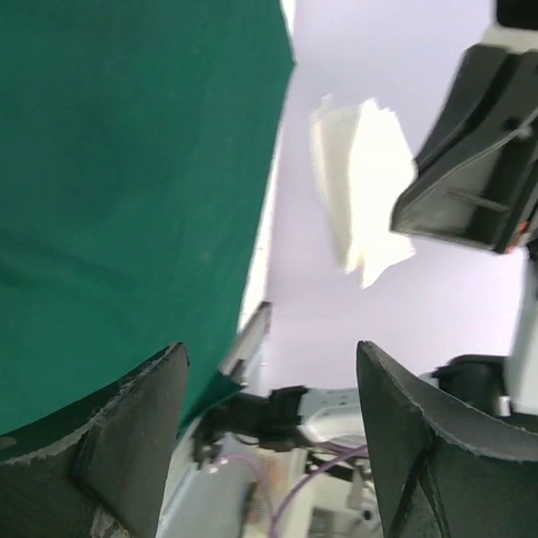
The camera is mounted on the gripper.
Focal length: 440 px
Query: Is the green cloth seen at <103, 131> beyond where the jaws end up after a 3.6 inches advance along their pointing direction? Answer yes or no.
Result: yes
Query: Should the end effector go left or right so it's aligned with the green cloth seen at <103, 131>?
Result: left
